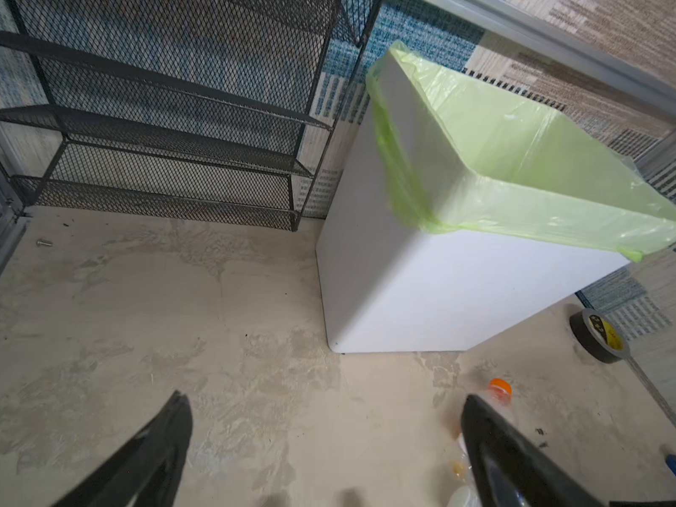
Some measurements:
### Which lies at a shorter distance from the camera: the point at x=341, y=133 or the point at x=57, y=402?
The point at x=57, y=402.

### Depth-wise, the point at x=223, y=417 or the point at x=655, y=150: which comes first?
The point at x=223, y=417.

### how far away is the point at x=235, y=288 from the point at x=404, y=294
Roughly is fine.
261 millimeters.

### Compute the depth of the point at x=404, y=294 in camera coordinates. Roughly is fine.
300 millimeters.

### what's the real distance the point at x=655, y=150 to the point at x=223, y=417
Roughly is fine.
976 millimeters.

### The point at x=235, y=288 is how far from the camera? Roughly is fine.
430 millimeters.

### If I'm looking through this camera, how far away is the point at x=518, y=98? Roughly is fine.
384 millimeters.

